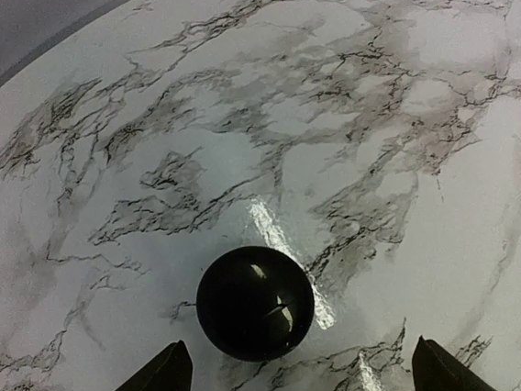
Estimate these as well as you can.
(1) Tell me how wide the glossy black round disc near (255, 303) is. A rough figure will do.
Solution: 2 inches
